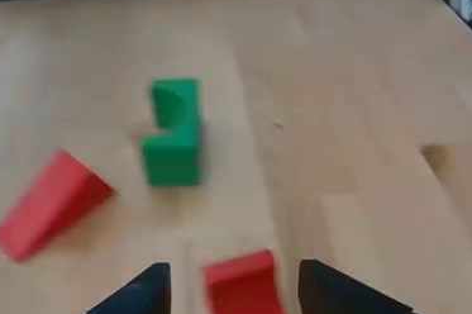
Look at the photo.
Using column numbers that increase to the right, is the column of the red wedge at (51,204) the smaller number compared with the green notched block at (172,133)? Yes
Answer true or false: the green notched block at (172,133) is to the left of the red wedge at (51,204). False
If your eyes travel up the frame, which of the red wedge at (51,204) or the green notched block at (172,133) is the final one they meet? The green notched block
